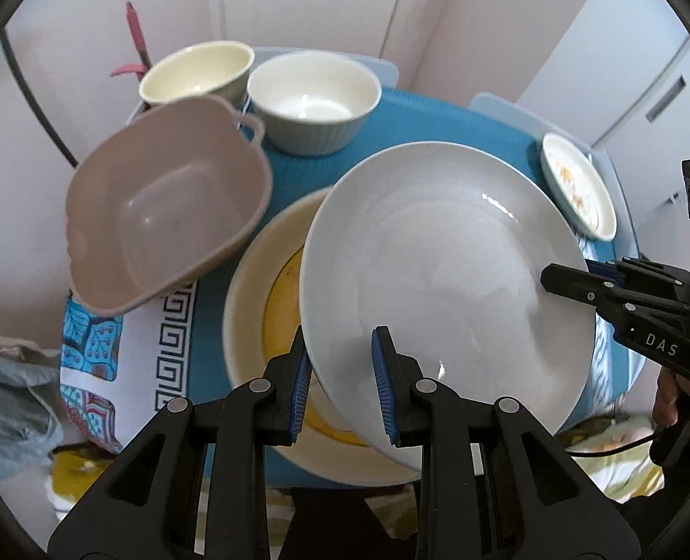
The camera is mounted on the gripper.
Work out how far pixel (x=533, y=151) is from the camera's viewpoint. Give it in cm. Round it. The depth is 28 centimeters.
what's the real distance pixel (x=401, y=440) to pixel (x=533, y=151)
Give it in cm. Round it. About 38 centimeters, straight-line.
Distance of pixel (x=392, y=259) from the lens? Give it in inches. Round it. That's 5 inches.
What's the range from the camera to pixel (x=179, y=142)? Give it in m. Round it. Somewhere near 0.18 meters.
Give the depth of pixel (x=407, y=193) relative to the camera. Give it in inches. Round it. Around 5 inches.
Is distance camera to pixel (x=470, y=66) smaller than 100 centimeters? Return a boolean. True
